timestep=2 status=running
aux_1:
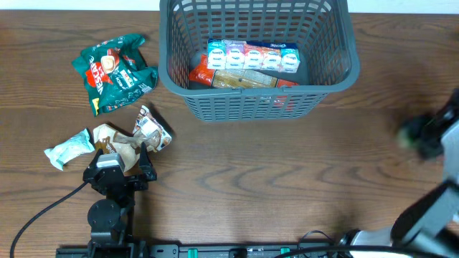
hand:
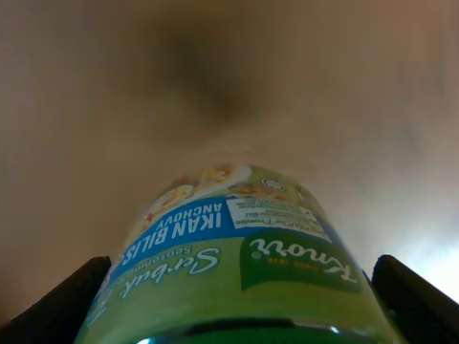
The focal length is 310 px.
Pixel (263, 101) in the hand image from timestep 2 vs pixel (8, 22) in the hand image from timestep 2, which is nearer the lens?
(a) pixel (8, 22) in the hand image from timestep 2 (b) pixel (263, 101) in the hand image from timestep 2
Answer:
b
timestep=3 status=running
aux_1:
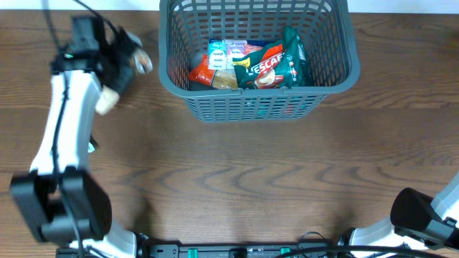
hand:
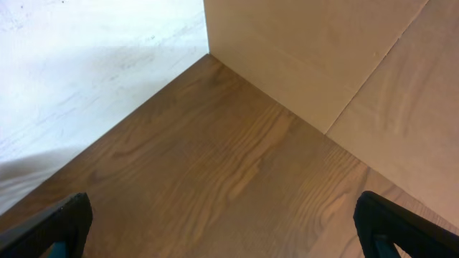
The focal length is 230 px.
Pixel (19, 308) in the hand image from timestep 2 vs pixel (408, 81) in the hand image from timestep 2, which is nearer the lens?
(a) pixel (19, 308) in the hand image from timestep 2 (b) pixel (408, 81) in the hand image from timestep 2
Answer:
b
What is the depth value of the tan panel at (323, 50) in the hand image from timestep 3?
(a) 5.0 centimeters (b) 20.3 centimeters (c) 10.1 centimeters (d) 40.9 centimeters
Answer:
d
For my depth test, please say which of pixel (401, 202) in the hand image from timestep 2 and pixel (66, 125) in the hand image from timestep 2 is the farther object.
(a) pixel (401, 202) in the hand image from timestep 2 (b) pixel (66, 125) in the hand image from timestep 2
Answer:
b
